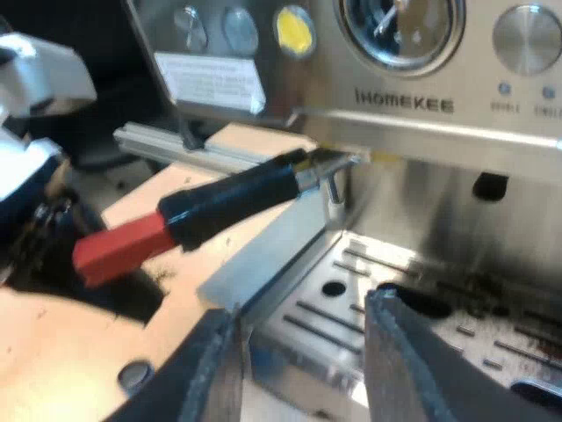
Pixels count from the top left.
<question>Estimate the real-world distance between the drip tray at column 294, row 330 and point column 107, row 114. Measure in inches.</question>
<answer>49.9 inches</answer>
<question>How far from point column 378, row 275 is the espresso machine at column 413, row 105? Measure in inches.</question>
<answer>8.9 inches</answer>
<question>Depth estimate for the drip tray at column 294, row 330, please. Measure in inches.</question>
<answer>14.9 inches</answer>
